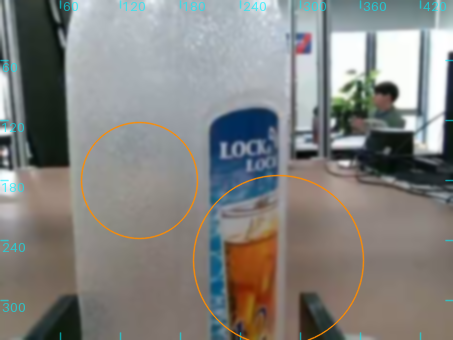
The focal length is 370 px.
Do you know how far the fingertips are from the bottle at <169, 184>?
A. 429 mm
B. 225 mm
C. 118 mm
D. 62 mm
D
